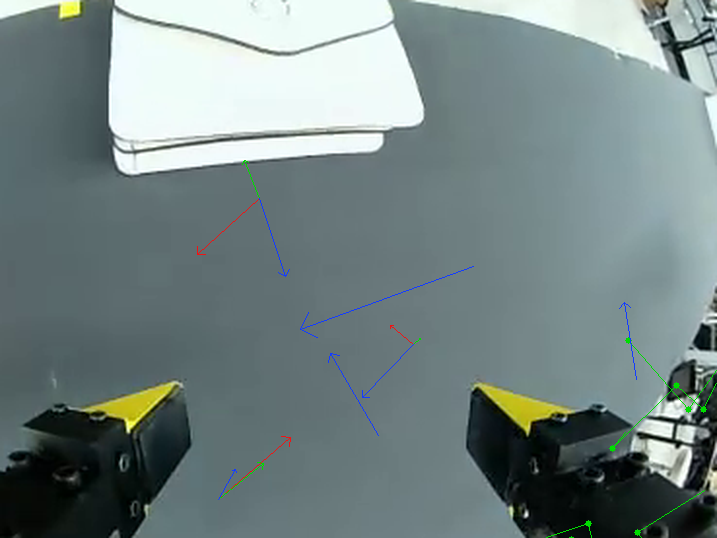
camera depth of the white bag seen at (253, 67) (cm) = 20.6
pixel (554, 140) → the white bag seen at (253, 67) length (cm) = 39.2
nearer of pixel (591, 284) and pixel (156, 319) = pixel (156, 319)
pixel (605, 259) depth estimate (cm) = 50.4
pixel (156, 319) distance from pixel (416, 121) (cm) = 21.5
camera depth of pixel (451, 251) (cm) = 35.9
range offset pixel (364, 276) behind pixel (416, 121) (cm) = 5.4
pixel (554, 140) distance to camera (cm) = 45.1
